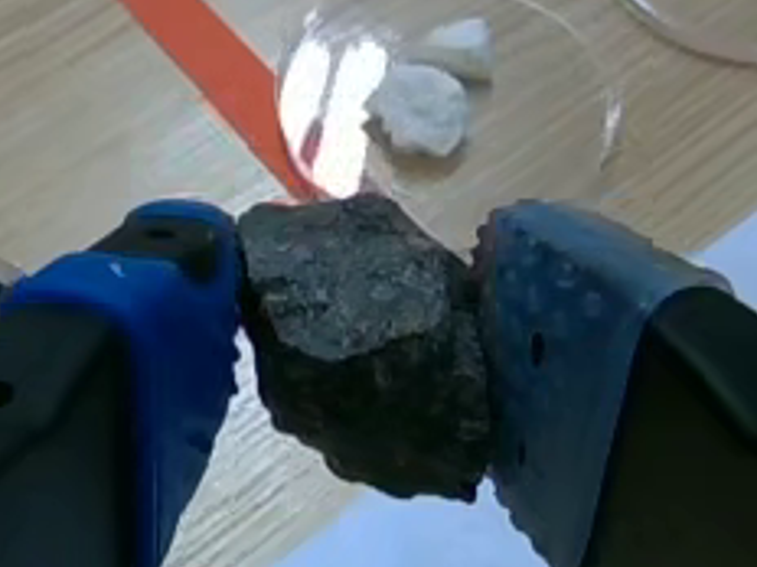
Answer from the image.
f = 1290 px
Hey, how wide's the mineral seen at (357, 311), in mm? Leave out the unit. 25
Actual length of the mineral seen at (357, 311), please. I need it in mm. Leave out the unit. 36
